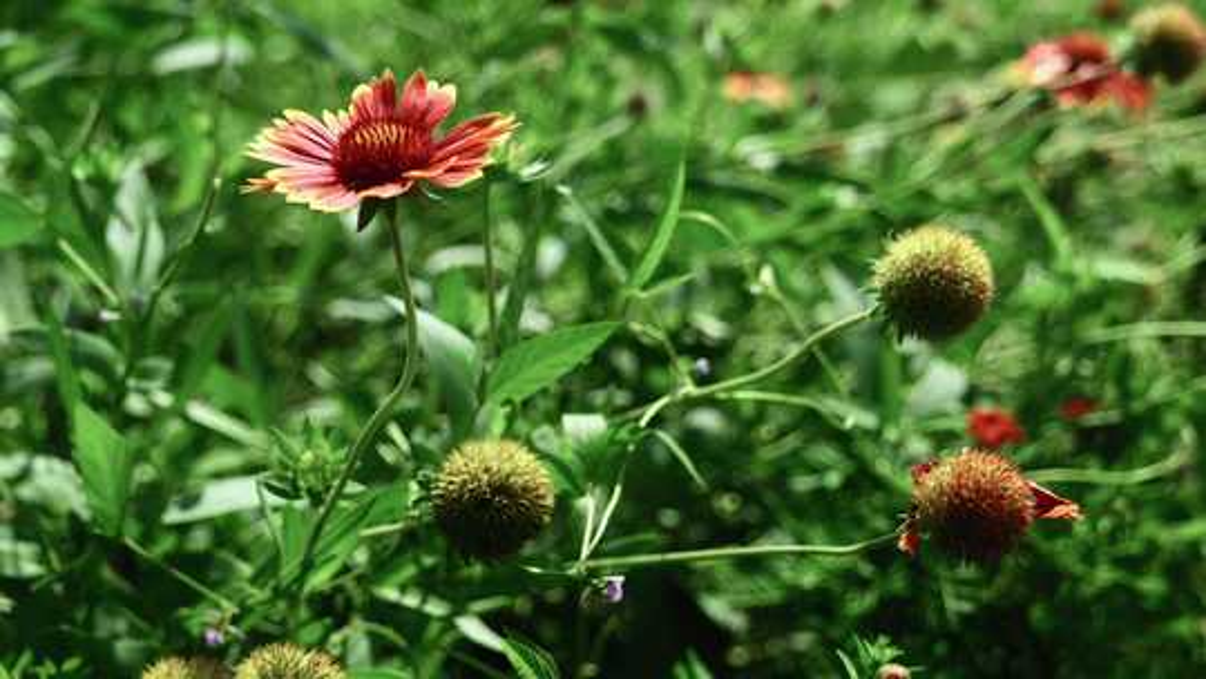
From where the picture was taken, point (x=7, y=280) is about sixty-six centimetres away.
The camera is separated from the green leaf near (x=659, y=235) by fifty-two centimetres.
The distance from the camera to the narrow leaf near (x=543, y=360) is fifty centimetres.
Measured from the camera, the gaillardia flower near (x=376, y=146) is forty-seven centimetres away.
